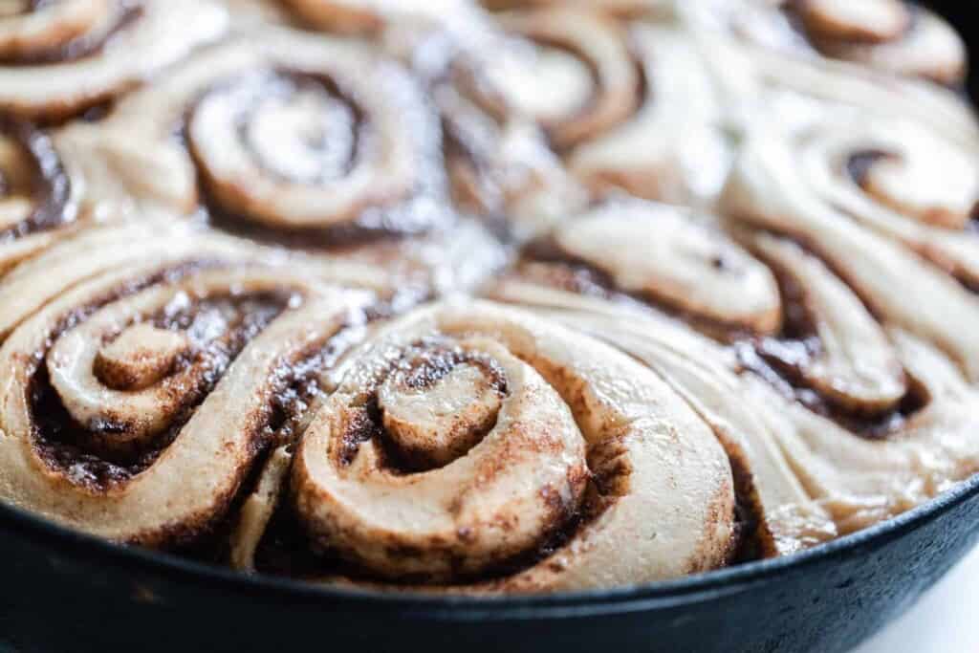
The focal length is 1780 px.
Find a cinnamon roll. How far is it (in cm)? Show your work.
Pixel: (506, 462)
Opposite edges: (302, 439), (729, 486)
Size in the image = sqrt((729 - 302)**2 + (486 - 439)**2) = 430 px
Physical size ~ 8.0 cm
Depth = focal length * physical size / size in the image = 1780 * 8.0 / 430 = 33.1 cm
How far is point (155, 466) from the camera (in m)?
0.331
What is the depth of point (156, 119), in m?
0.414
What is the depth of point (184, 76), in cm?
42.6
